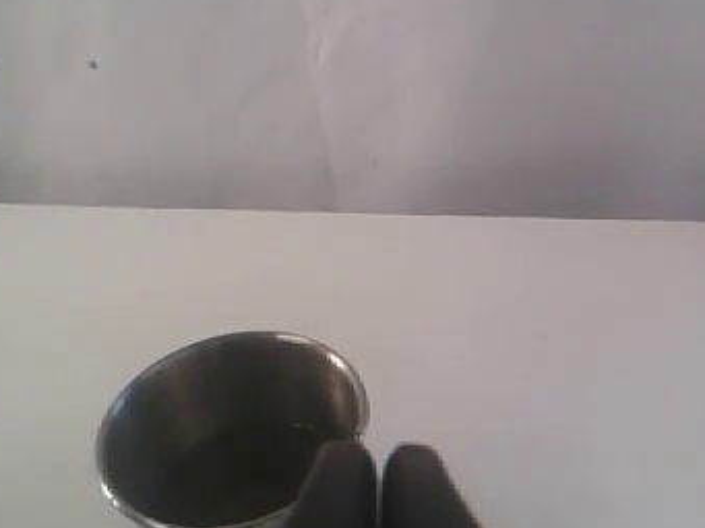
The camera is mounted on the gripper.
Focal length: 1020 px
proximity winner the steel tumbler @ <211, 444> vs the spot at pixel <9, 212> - The steel tumbler @ <211, 444>.
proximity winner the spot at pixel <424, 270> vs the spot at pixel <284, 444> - The spot at pixel <284, 444>.
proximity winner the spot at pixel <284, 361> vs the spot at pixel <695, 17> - The spot at pixel <284, 361>.
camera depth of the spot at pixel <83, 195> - 792mm.
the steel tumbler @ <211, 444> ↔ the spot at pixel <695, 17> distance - 396mm.
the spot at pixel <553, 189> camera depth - 691mm.
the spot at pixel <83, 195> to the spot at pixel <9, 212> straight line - 57mm.
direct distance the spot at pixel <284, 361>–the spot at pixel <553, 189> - 364mm.
